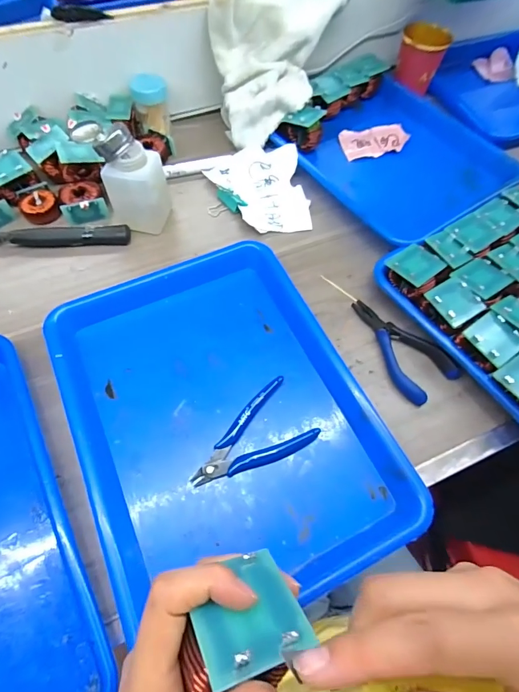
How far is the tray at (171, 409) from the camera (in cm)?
34.8
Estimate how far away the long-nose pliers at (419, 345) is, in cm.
39.1
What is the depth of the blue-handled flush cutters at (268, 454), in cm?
34.3
